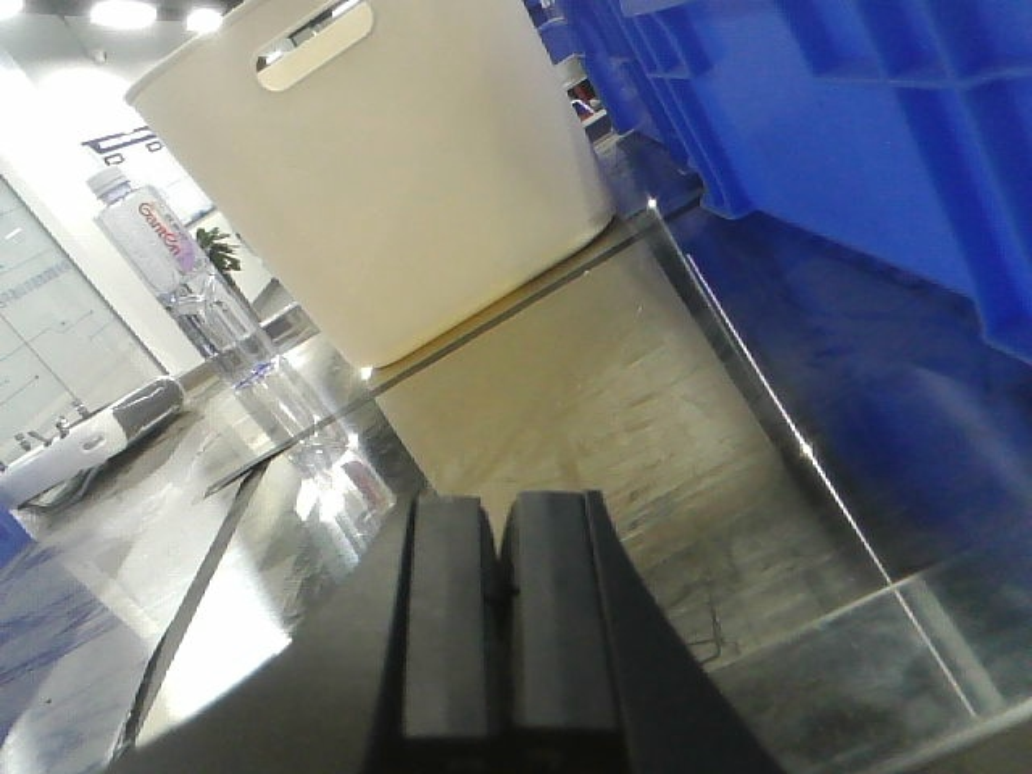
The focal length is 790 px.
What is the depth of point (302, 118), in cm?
47.9
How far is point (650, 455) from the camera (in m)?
0.282
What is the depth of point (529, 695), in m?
0.075
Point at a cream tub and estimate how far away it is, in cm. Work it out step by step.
Pixel: (403, 178)
Edge pixels: (245, 241), (540, 37)
Span in pixels = √((540 − 245)² + (241 − 37)²) = 359 px
Real span ≈ 22.5 cm
Depth = focal length × real span / span in pixels = 790 × 22.5 / 359 = 49.5 cm
